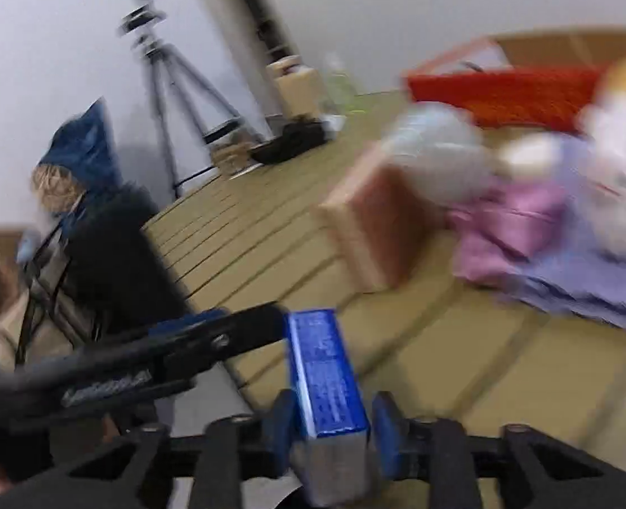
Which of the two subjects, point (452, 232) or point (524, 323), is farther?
point (452, 232)

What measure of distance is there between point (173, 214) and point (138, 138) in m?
0.807

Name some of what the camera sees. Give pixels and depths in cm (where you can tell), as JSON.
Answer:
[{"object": "small blue box", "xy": [325, 374]}, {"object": "slatted table", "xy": [476, 374], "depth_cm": 18.3}, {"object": "tripod", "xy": [174, 83], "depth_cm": 112.8}]

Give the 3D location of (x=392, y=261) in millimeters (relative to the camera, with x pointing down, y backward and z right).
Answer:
(4, -265, 51)

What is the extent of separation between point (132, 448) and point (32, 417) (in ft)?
0.244

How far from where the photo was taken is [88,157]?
1.115 meters

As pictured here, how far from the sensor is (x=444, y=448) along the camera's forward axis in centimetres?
7.7

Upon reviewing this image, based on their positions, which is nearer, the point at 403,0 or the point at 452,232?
the point at 452,232

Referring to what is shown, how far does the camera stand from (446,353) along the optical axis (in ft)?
0.669

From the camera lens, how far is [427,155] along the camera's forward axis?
0.760 ft

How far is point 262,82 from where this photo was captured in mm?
3834

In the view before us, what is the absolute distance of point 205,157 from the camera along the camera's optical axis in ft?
4.892

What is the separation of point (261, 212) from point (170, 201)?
1089 millimetres

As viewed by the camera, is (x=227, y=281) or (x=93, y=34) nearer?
(x=227, y=281)

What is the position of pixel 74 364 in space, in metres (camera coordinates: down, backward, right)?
(0.038, -0.132, -0.089)

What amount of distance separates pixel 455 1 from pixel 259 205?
173.3 cm

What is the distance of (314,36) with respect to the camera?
9.107 ft

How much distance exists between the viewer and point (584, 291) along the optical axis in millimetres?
166
